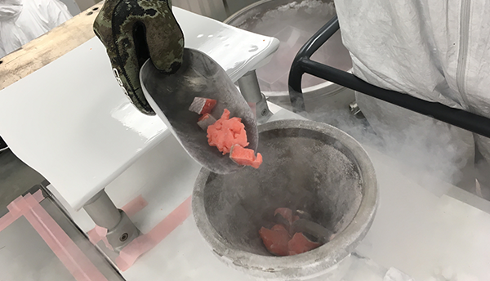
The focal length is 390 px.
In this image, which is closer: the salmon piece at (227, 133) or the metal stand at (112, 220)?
the salmon piece
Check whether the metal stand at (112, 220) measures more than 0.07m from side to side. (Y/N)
N
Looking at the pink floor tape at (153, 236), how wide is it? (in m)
0.027m
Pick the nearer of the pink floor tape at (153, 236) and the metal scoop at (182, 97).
the metal scoop
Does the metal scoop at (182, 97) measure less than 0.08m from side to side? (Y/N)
N
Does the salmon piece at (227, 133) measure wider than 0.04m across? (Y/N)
Y
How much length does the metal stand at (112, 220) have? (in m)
0.103m
